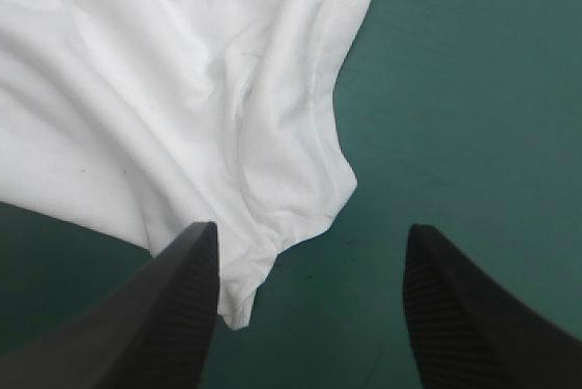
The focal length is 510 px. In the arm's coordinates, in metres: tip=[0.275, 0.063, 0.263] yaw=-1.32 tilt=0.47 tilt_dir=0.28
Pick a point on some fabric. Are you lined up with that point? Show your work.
Fabric: at (164, 43)
Where the gripper would land: (311, 212)
Offset right in the image ≈ -0.091 m
Offset up in the image ≈ 0.100 m
Image right, in the arm's axes = (cos(yaw), sin(yaw)) = (cos(-1.32), sin(-1.32)) = (0.248, -0.969)
Image up, in the arm's axes = (-sin(yaw), cos(yaw)) = (0.969, 0.248)
Move = offset right × image right + offset up × image up = -0.091 × (0.248, -0.969) + 0.100 × (0.969, 0.248) = (0.074, 0.113) m
New position = tip + move = (0.275, 0.063) + (0.074, 0.113) = (0.349, 0.176) m
Length of the move = √(0.074² + 0.113²) = 0.135 m
Lined up (within 0.02 m)? 0.135 ≥ 0.02, so no
